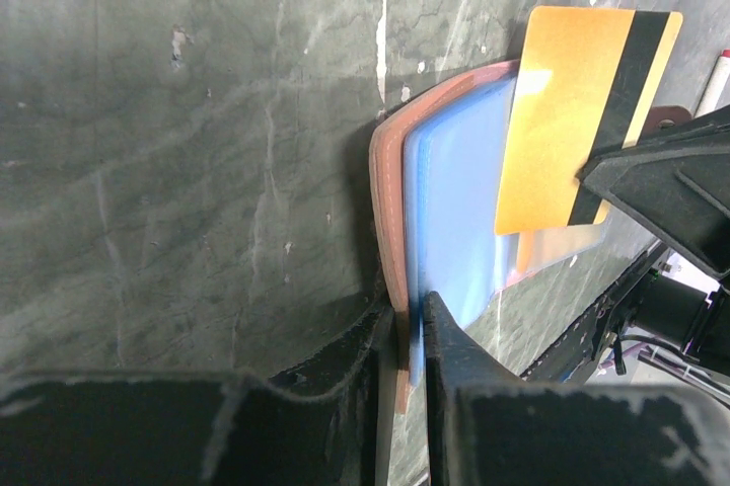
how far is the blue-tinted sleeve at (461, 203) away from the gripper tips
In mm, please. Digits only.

36

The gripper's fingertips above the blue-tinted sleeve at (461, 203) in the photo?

no

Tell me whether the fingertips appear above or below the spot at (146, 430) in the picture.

above

